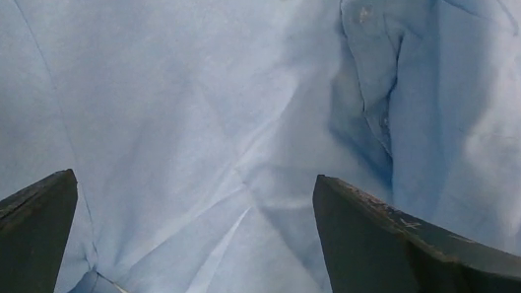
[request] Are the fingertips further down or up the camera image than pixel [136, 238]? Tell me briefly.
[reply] The fingertips are further up in the camera image.
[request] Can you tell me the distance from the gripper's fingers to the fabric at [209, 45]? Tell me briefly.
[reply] Approximately 0.126 meters.
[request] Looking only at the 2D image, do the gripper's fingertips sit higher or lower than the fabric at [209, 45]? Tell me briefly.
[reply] The gripper's fingertips are lower in the 2D image.
